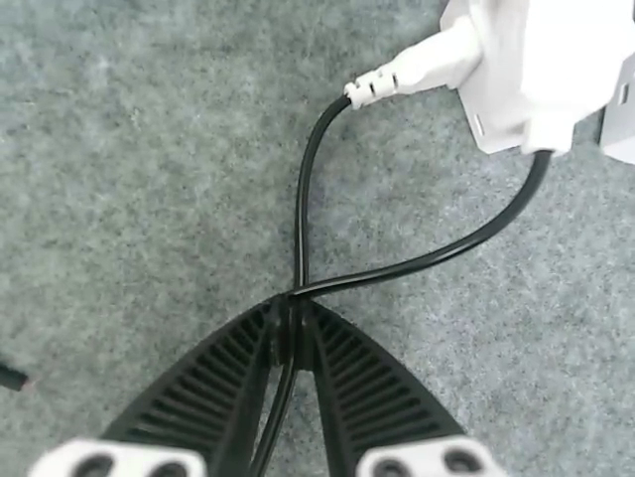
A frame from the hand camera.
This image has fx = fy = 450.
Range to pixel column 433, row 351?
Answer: about 5.6 inches
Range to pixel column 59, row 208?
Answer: about 5.0 inches
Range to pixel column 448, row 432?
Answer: about 3.2 inches
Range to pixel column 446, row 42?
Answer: about 4.9 inches
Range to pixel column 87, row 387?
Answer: about 4.9 inches
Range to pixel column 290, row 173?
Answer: about 5.5 inches
